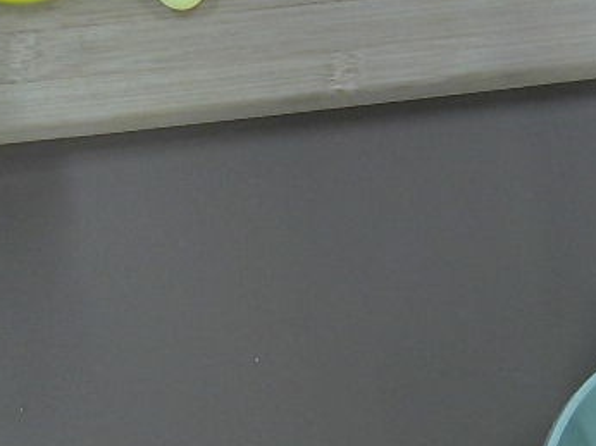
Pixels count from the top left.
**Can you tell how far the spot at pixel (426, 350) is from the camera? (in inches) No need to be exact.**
13

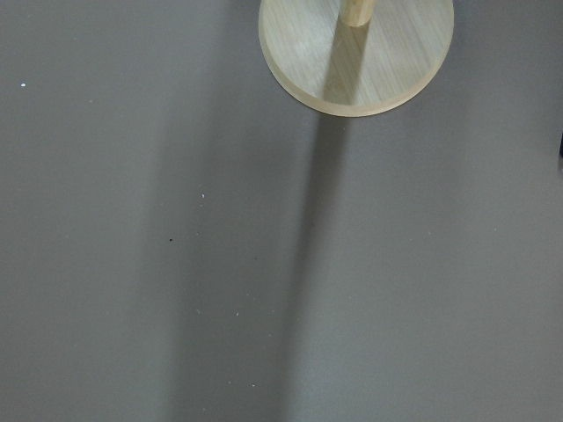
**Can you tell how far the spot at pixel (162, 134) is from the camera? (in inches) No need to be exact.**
13

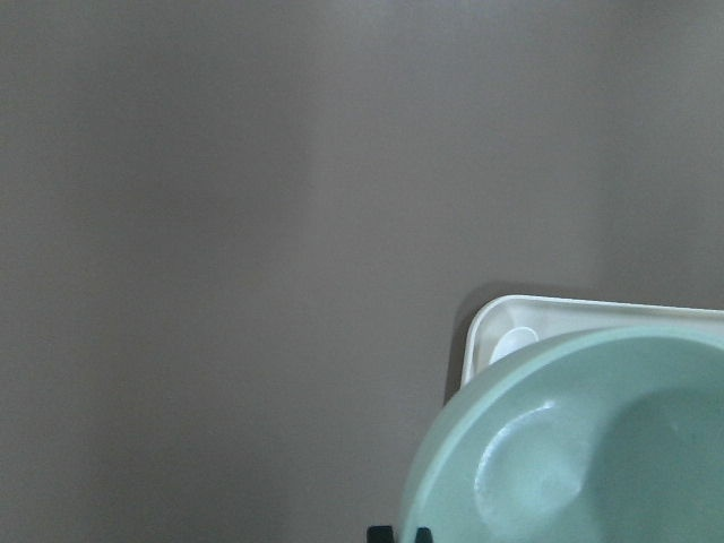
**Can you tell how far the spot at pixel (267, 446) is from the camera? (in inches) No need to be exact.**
14

